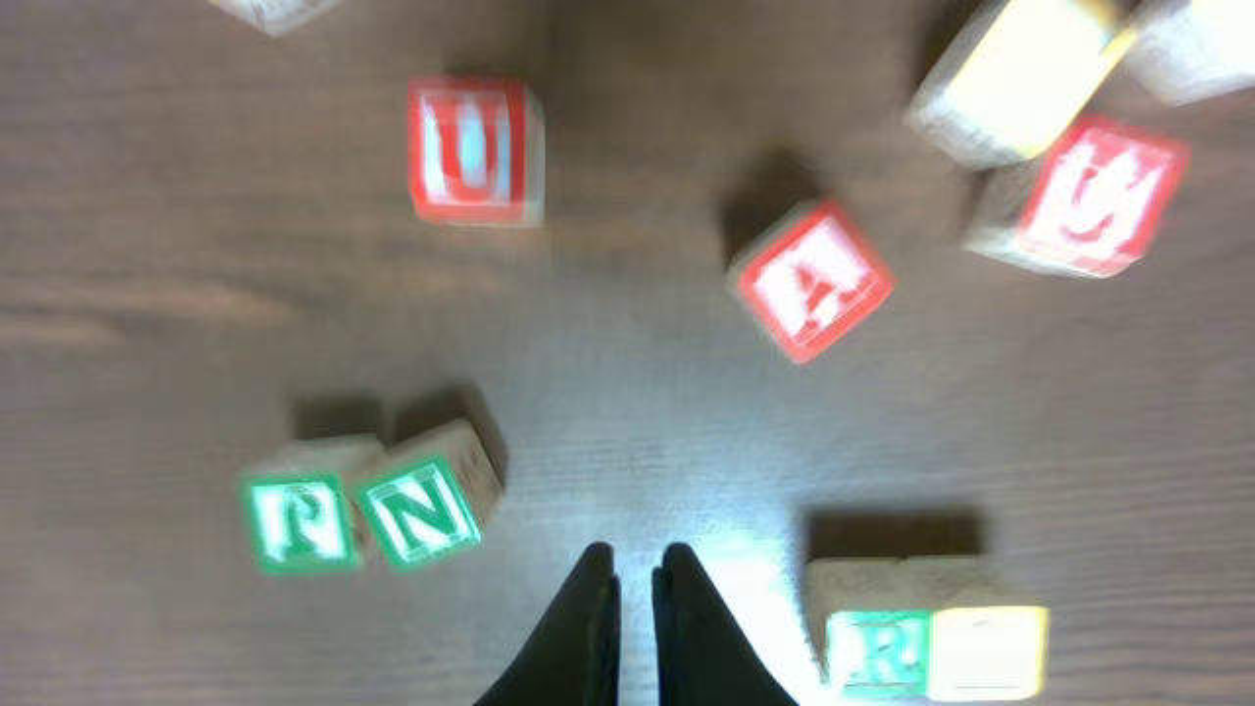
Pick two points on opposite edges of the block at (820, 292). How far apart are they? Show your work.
Physical size ≈ 3.4 cm
Endpoints: (768, 229), (851, 329)
Size in pixels = √((851 - 768)² + (329 - 229)²) = 130 px
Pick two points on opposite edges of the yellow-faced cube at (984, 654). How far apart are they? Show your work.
Physical size ≈ 3.2 cm
Endpoints: (932, 654), (1044, 654)
Size in pixels = 1044 - 932 = 112 px
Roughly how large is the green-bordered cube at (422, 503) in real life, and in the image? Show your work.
Physical size ≈ 3.9 cm
Endpoints: (372, 528), (492, 469)
Size in pixels = √((492 - 372)² + (528 - 469)²) = 134 px
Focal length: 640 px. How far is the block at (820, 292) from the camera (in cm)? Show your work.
Distance from the camera = focal length · physical size / size in pixels = 640 · 3.4 / 130 = 16.7 cm
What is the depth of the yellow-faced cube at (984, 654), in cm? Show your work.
Distance from the camera = focal length · physical size / size in pixels = 640 · 3.2 / 112 = 18.3 cm
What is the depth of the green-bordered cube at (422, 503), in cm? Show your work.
Distance from the camera = focal length · physical size / size in pixels = 640 · 3.9 / 134 = 18.6 cm
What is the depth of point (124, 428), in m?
0.21
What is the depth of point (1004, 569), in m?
0.21
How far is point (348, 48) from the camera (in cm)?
19.0
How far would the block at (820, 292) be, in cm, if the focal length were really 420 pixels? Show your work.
Distance from the camera = focal length · physical size / size in pixels = 420 · 3.4 / 130 = 11.0 cm
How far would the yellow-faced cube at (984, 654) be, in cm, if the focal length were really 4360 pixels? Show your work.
Distance from the camera = focal length · physical size / size in pixels = 4360 · 3.2 / 112 = 124.6 cm
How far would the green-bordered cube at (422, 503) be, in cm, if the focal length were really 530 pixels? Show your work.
Distance from the camera = focal length · physical size / size in pixels = 530 · 3.9 / 134 = 15.4 cm
